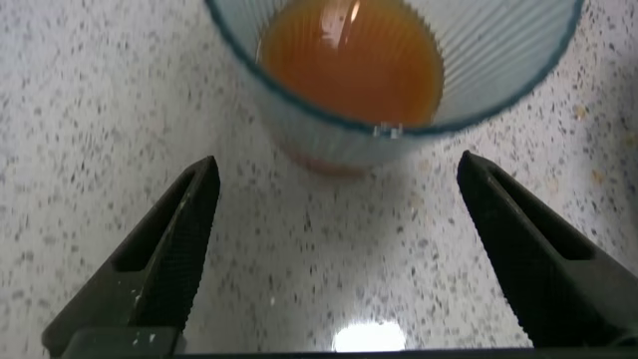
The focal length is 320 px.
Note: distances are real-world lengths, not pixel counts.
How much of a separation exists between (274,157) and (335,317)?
0.284 ft

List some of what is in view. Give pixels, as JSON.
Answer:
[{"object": "cup", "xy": [393, 74]}, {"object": "murky orange liquid", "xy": [351, 55]}]

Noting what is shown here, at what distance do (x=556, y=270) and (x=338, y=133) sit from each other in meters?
0.06

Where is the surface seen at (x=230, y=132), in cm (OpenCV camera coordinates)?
(-4.3, -2.4, 17.0)

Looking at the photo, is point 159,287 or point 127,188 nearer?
point 159,287

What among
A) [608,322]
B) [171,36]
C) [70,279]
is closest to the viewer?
[608,322]

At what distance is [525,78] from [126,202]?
0.17 meters

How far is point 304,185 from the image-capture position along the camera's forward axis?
16.8 cm

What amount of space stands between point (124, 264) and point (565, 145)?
0.714ft

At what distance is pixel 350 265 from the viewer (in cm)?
16.3

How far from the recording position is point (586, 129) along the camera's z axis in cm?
18.2

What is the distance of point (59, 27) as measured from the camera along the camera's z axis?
0.17m

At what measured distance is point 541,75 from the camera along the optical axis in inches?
2.67

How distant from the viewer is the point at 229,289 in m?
0.16

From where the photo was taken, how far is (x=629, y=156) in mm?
181

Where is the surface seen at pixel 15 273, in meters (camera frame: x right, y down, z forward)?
(-0.143, 0.046, 0.153)

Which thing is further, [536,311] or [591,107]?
[591,107]

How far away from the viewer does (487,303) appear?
16.4 cm
